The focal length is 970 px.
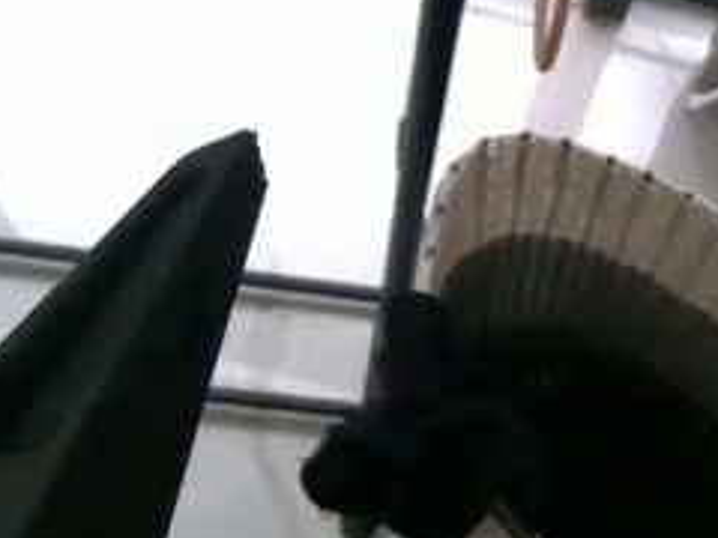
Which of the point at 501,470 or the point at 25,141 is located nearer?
the point at 501,470

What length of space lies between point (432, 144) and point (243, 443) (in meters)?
0.55

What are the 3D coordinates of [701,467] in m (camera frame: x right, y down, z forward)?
(0.370, 0.217, 1.008)

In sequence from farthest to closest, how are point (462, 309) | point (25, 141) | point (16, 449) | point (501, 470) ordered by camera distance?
1. point (25, 141)
2. point (462, 309)
3. point (501, 470)
4. point (16, 449)

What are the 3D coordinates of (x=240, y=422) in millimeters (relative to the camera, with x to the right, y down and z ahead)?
(-122, 171, 1151)

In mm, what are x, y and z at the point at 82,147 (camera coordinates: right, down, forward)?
(-326, -151, 1263)

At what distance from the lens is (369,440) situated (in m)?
0.64

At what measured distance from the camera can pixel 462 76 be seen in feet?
4.31

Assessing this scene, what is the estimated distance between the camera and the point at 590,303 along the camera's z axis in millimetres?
969

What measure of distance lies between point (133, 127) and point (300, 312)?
12.66 inches

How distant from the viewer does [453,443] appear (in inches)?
25.79

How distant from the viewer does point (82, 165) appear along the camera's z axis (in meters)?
1.25

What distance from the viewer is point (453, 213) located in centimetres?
81.0

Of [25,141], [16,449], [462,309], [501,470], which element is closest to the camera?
[16,449]

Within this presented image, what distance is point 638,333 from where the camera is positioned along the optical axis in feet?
3.17

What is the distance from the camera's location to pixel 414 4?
53.17 inches

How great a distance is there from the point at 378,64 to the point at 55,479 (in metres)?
1.21

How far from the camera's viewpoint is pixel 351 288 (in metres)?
1.18

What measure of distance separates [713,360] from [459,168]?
0.35 m

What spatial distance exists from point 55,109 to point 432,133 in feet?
2.39

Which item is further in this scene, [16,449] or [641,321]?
[641,321]

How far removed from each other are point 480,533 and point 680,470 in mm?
446

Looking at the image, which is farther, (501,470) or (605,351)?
(605,351)
